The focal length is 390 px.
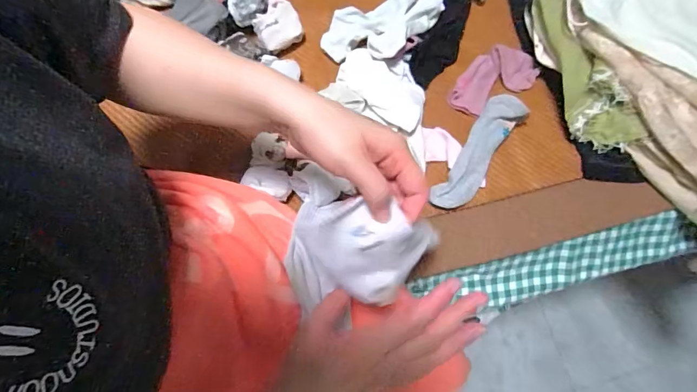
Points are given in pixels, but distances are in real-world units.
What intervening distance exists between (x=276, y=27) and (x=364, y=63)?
0.471 ft

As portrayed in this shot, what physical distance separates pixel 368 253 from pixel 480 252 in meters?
0.269

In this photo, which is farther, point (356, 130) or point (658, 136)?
point (658, 136)

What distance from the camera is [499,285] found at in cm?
57.2

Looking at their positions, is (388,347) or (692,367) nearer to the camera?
(388,347)

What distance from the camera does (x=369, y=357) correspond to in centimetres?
30.2

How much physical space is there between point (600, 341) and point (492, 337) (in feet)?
0.924

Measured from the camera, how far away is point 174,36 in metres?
0.341

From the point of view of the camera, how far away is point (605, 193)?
0.564m

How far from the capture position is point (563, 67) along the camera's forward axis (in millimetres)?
573

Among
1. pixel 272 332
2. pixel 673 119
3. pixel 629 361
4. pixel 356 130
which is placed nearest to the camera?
pixel 356 130

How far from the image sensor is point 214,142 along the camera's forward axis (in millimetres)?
553

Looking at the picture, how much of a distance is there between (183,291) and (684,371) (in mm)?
1298

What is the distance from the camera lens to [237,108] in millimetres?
332

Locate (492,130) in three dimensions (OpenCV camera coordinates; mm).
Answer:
(204, -92, 559)

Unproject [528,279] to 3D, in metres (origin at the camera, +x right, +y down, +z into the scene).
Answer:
(0.262, 0.122, 0.575)

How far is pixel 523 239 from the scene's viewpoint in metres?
0.539

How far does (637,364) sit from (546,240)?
0.730m

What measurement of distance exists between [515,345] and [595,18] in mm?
772

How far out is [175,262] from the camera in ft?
1.211

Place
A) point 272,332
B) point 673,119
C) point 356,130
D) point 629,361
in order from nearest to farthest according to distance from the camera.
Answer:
point 356,130 < point 272,332 < point 673,119 < point 629,361

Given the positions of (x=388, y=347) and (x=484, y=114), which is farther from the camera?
(x=484, y=114)

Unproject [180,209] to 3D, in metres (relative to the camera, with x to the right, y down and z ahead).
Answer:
(-0.167, 0.014, 0.392)
